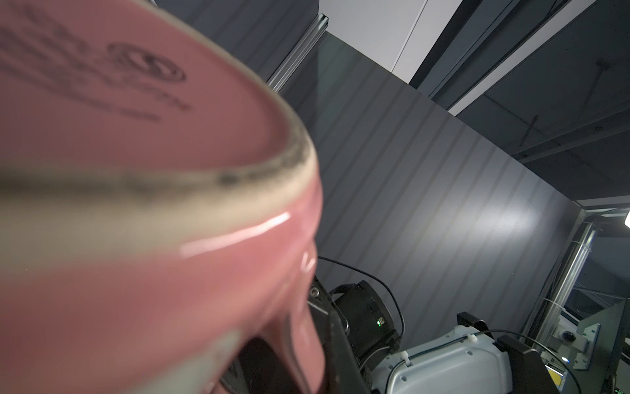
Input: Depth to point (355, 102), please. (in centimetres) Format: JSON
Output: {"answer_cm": 71.2}
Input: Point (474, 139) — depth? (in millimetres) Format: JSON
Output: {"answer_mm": 703}
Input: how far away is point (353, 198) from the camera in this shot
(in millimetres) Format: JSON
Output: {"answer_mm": 670}
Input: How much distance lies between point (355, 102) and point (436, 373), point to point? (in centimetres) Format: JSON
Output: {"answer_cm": 66.0}
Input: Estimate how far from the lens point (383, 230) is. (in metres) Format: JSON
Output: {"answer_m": 0.660}
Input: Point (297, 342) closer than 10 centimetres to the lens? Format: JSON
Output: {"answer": true}
